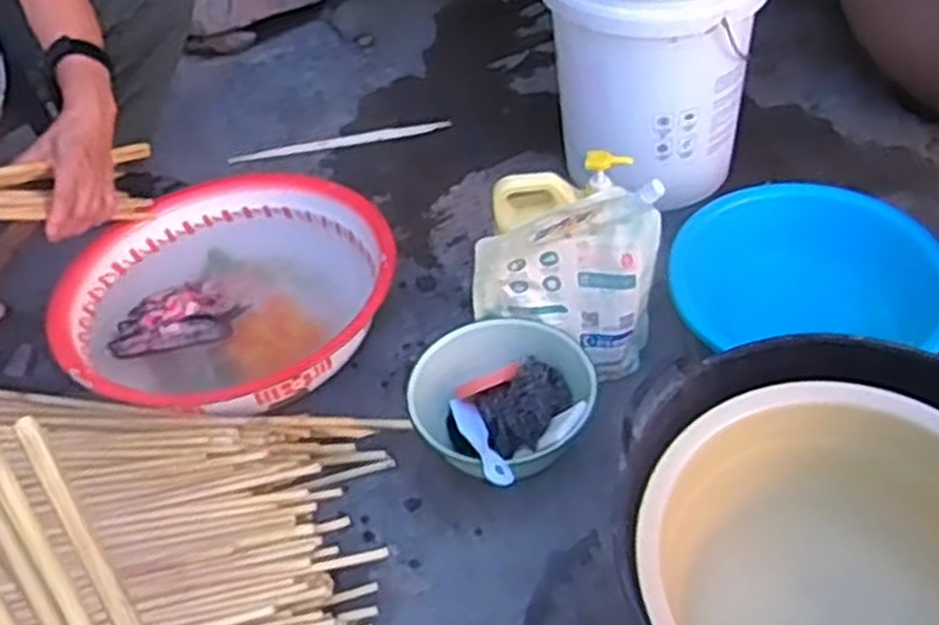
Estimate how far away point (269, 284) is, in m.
1.067
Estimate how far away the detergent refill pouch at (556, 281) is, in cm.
101.9
